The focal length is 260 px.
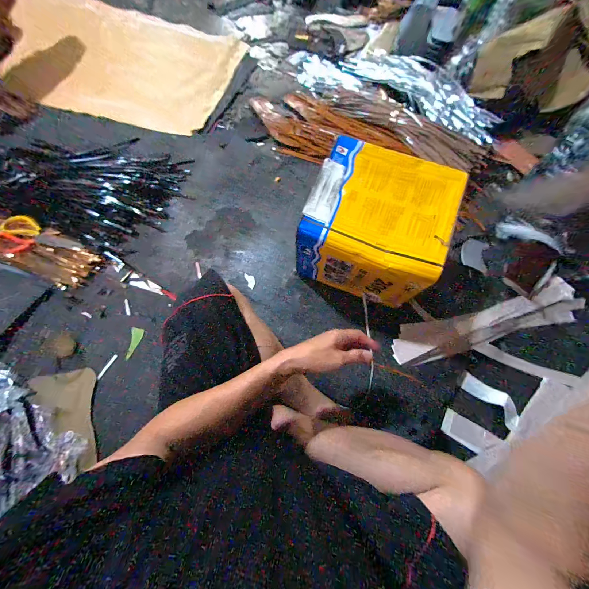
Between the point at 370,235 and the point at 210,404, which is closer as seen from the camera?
the point at 210,404

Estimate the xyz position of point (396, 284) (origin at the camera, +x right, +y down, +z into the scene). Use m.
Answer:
(0.242, -0.024, 0.611)

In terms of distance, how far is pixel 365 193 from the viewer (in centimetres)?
48.1

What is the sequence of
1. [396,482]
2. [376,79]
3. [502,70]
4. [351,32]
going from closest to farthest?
1. [396,482]
2. [502,70]
3. [376,79]
4. [351,32]

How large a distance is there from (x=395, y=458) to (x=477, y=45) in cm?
107.5

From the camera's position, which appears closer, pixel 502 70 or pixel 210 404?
pixel 210 404

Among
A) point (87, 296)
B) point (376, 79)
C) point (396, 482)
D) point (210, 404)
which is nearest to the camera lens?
point (210, 404)

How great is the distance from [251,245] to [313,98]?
564 mm

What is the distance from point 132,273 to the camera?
0.703 metres

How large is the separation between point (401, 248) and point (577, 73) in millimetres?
787

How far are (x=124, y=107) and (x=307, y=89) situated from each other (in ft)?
2.563

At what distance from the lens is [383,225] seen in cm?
47.0

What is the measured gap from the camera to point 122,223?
0.702 meters

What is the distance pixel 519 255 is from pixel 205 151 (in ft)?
3.107

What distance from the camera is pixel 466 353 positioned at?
23.94 inches

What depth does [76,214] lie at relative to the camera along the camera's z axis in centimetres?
71.2

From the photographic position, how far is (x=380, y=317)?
622mm

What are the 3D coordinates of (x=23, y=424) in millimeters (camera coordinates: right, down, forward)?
(-557, 268, 529)

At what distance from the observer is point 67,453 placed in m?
0.544

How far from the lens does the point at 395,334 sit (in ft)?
2.029

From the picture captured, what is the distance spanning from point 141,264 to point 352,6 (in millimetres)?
1283

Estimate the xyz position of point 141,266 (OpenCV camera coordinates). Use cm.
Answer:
(-41.7, -7.5, 70.3)

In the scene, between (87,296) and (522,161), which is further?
(522,161)
